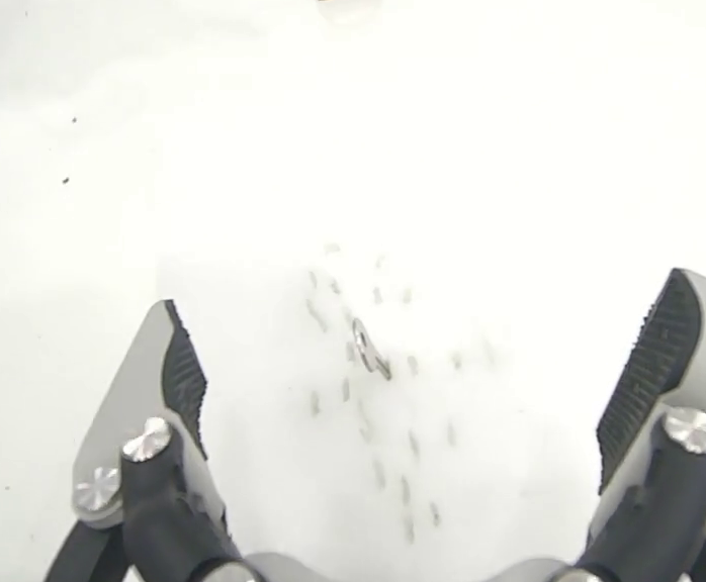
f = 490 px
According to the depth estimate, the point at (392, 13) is 30.3 centimeters from the camera.
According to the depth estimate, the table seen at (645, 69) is 26.4 centimeters from the camera.
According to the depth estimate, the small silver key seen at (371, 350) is 19.4 centimeters from the camera.
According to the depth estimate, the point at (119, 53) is 30.8 centimeters from the camera.
